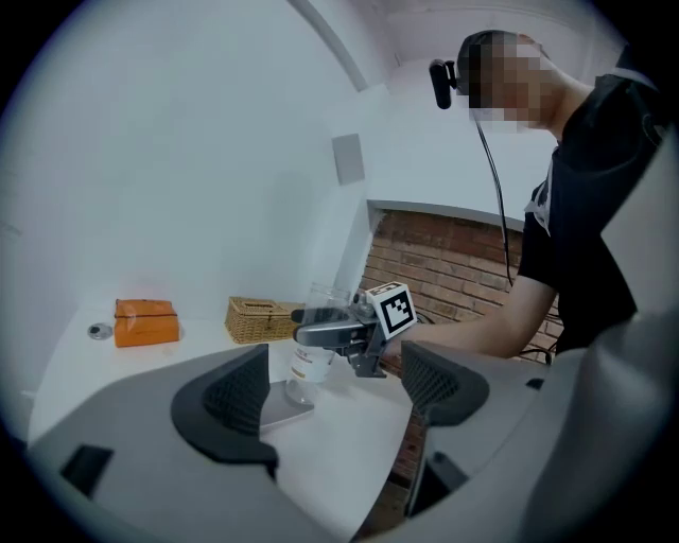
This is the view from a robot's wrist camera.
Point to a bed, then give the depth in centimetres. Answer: not in the image
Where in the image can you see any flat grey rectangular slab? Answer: 279,413
